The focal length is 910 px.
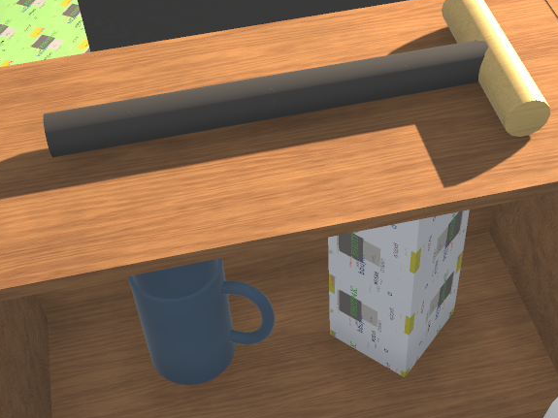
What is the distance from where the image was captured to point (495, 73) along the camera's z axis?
518mm

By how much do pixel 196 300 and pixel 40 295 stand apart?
0.17 metres

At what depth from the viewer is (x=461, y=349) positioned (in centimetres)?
72.6

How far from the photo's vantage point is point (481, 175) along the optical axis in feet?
1.63

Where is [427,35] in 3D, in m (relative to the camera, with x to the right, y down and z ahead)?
(0.095, -0.111, 0.582)

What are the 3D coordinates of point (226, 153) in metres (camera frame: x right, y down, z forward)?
(-0.030, -0.031, 0.519)

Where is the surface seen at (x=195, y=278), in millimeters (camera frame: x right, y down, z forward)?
(-66, 55, 723)

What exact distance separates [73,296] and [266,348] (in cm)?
16.4

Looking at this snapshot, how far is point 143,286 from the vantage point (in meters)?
0.69

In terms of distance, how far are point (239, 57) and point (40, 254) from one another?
184 mm

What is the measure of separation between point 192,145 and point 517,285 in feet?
1.17

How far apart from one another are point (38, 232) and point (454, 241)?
31.0 centimetres

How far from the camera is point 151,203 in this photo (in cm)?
49.6

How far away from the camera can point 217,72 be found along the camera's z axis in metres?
0.57

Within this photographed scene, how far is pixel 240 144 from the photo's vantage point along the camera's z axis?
524 mm

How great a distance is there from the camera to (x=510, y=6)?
1.965 feet

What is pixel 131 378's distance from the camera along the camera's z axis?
2.379ft
